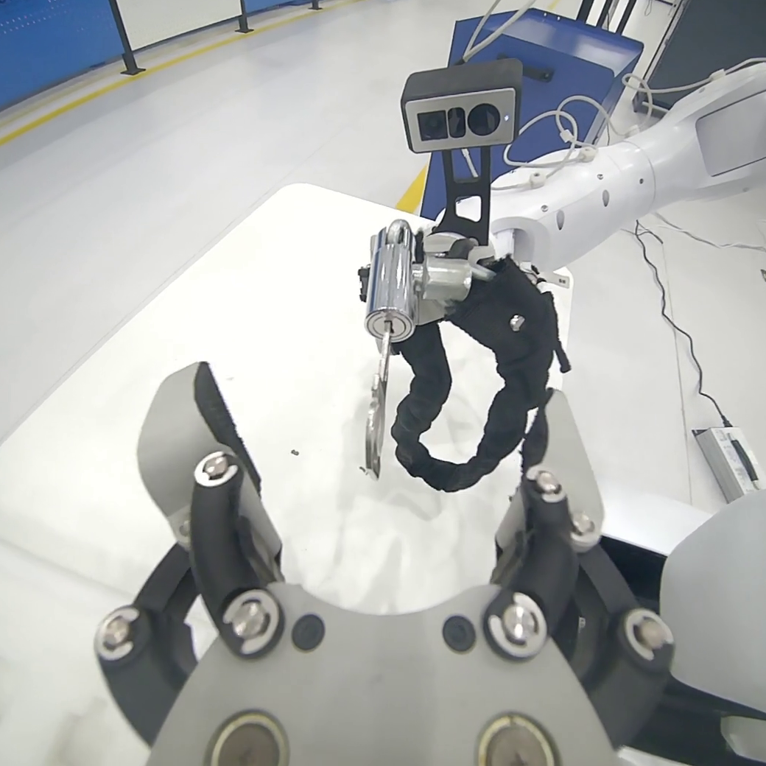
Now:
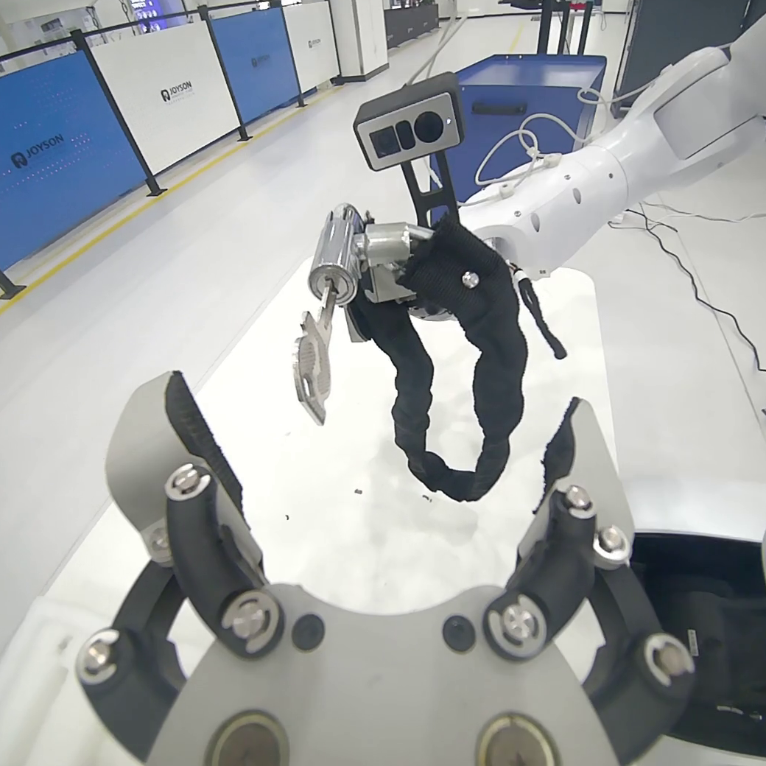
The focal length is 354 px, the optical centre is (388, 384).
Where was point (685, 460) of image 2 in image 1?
[612, 462]
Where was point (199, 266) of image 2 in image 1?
[166, 166]
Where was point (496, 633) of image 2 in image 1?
on the gripper
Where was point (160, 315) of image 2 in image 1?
[115, 213]
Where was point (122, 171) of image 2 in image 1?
[96, 40]
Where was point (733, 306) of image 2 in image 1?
[694, 327]
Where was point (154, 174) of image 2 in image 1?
[133, 49]
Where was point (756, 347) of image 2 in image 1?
[702, 371]
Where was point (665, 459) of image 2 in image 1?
[595, 458]
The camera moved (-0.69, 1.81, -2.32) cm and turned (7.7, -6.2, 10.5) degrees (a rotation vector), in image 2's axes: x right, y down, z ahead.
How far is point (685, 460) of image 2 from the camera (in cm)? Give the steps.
Match in image 1: (612, 462)
Lens distortion: too large to triangulate
Estimated depth ≈ 103.5 cm
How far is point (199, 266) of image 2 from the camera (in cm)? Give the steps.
Match in image 1: (166, 166)
Lens distortion: too large to triangulate
Estimated depth ≈ 207.0 cm
